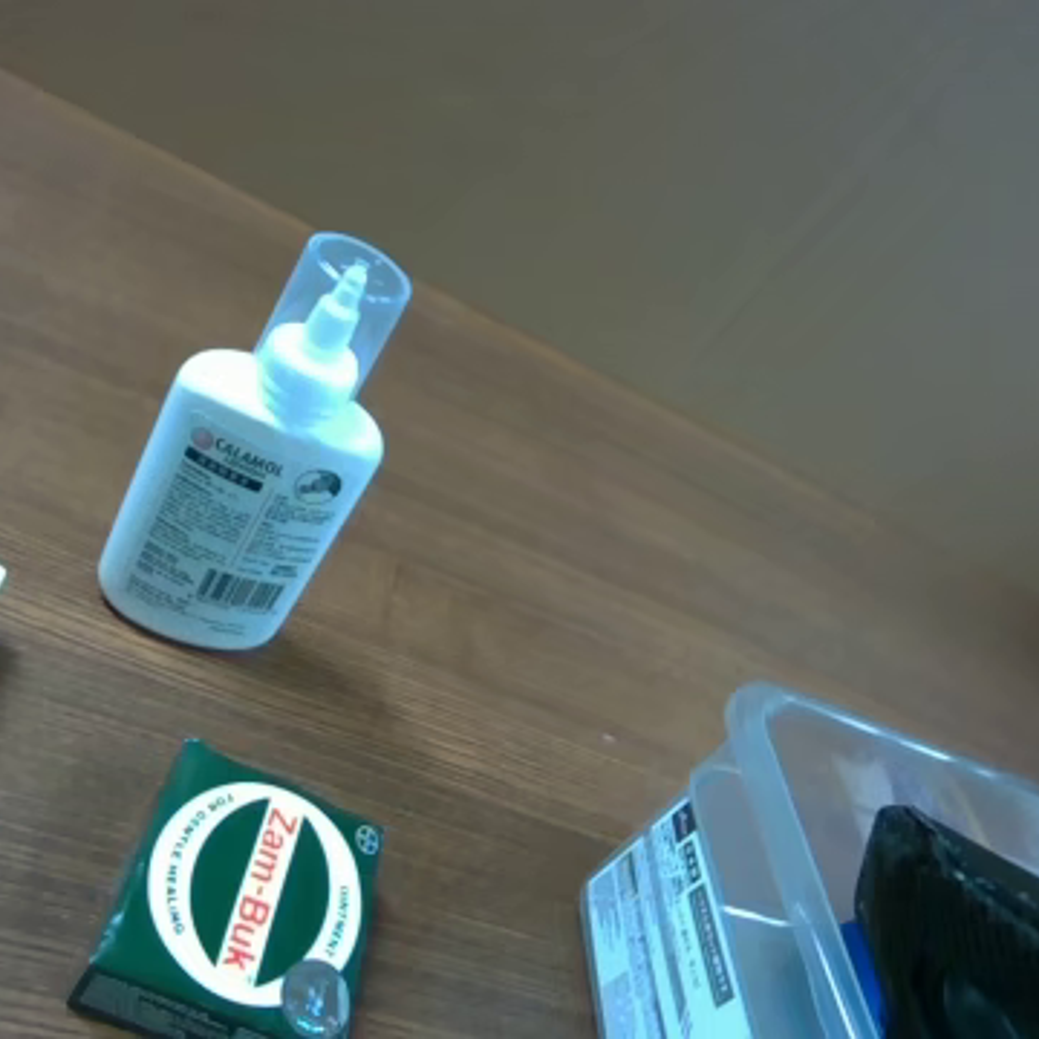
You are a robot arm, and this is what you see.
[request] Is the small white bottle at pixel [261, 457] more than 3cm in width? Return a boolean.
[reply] True
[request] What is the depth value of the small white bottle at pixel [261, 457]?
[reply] 25.9cm
